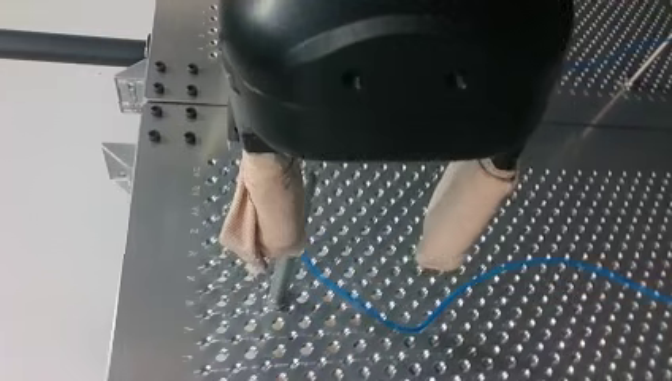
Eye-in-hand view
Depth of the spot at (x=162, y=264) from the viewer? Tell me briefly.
The range from the camera to the spot at (x=162, y=264) is 366 millimetres.
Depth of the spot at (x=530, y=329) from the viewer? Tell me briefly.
The range from the camera to the spot at (x=530, y=329) is 399 millimetres.
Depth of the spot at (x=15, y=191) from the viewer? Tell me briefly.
The range from the camera to the spot at (x=15, y=191) is 385 millimetres.
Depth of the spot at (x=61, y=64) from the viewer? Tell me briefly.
The range from the camera to the spot at (x=61, y=64) is 504 millimetres.
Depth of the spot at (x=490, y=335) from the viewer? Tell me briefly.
The range from the camera to the spot at (x=490, y=335) is 390 millimetres.
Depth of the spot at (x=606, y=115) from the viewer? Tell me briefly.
The range from the camera to the spot at (x=606, y=115) is 586 millimetres.
